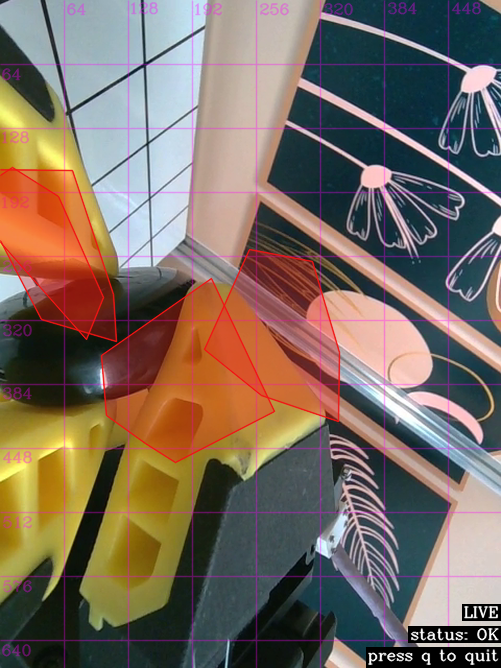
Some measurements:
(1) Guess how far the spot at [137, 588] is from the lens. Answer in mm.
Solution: 71 millimeters
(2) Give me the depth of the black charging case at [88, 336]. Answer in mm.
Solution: 70 millimeters
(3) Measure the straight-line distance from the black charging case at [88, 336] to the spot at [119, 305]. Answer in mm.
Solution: 10 millimeters
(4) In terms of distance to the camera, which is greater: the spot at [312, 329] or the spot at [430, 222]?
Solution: the spot at [312, 329]
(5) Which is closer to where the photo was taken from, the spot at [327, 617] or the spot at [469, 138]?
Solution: the spot at [327, 617]
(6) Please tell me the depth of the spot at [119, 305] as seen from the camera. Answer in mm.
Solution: 77 millimeters
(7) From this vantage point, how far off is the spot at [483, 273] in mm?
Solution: 517 millimeters
